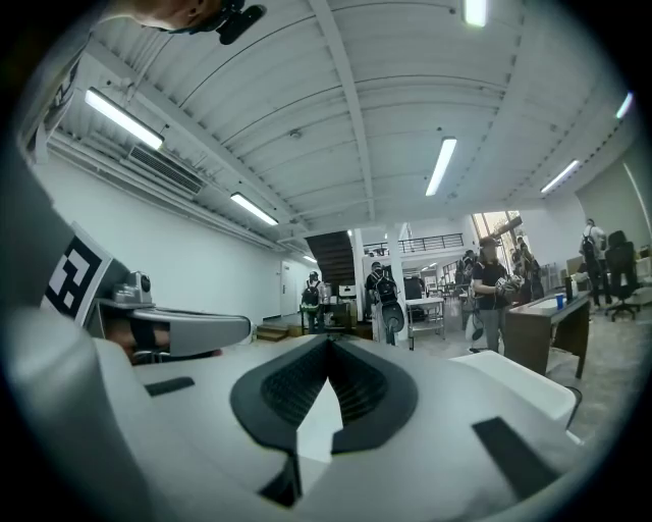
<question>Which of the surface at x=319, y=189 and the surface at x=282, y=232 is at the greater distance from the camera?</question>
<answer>The surface at x=282, y=232</answer>
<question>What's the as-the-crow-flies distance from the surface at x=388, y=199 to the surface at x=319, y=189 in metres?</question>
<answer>1.45 metres</answer>
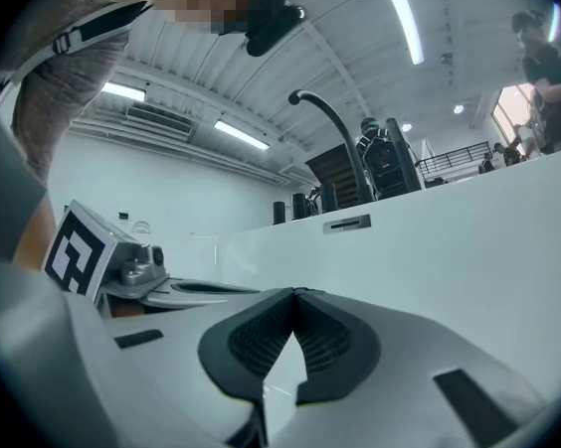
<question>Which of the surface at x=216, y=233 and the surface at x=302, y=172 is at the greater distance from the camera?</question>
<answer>The surface at x=302, y=172</answer>
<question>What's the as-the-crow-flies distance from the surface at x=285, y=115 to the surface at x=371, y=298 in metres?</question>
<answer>3.07 metres</answer>
